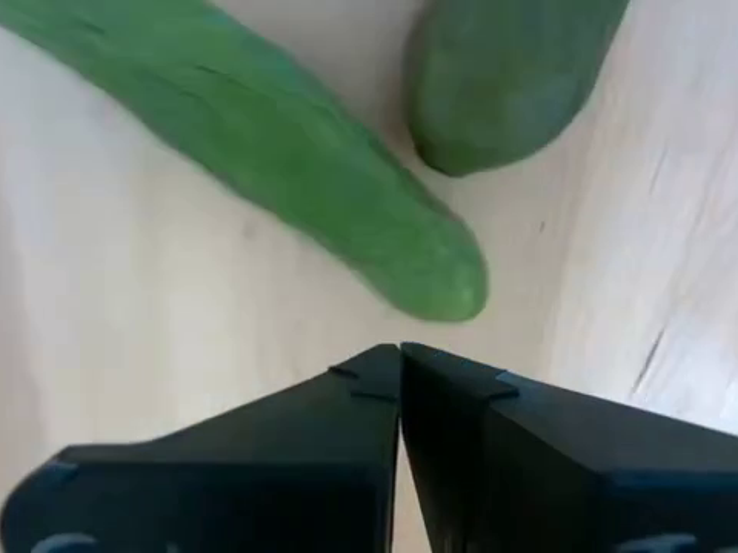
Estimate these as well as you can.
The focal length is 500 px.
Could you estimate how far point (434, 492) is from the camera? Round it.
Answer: 3 in
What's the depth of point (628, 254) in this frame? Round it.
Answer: 8 in
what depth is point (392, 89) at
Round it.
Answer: 6 in
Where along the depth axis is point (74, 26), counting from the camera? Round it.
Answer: 5 in
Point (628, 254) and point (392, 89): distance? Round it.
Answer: 4 in
